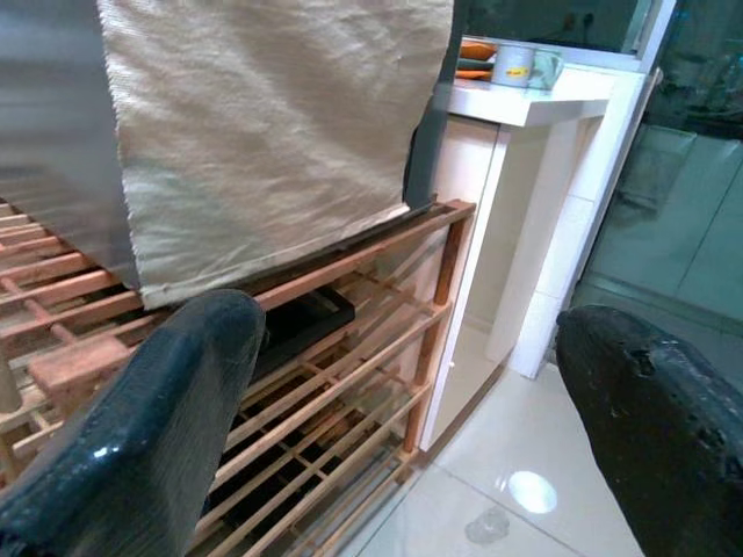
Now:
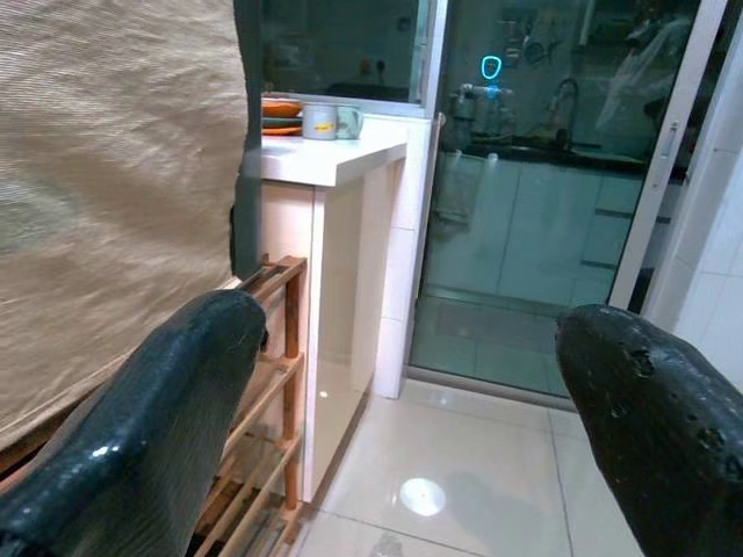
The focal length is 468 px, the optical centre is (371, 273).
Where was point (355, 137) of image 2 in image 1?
[549, 88]
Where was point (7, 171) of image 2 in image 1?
[228, 37]
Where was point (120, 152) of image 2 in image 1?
[325, 41]
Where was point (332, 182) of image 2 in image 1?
[521, 122]
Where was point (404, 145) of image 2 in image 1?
[605, 101]
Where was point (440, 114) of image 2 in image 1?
[658, 70]
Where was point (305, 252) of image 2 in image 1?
[476, 197]
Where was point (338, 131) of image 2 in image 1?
[531, 79]
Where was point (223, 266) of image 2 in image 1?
[395, 189]
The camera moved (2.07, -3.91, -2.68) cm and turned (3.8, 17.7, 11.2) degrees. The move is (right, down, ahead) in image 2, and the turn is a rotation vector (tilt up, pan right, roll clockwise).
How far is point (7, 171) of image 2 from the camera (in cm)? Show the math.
Match in image 1: (228, 37)
Lens distortion: small
Corrected for the turn = (228, 37) rotated by (-3.8, -17.7, -11.2) degrees = (6, 89)
Parallax in y = 89 - 171 = -82 px
Pixels from centre = 89 - 273 = -184 px
Depth = (focal length × move down - pixels from centre × move ahead) / parallax = (468 × (-3.91) - (-184) × (-2.68)) / (-82) = (-1829.88 - 493.12) / (-82) = -2323 / (-82) = 28.3 cm
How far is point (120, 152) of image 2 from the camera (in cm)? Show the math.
Match in image 1: (325, 41)
Lens distortion: small
Corrected for the turn = (325, 41) rotated by (-3.8, -17.7, -11.2) degrees = (128, 87)
Parallax in y = 87 - 152 = -65 px
Pixels from centre = 87 - 273 = -186 px
Depth = (focal length × move down - pixels from centre × move ahead) / parallax = (468 × (-3.91) - (-186) × (-2.68)) / (-65) = (-1829.88 - 498.48) / (-65) = -2328.36 / (-65) = 35.8 cm
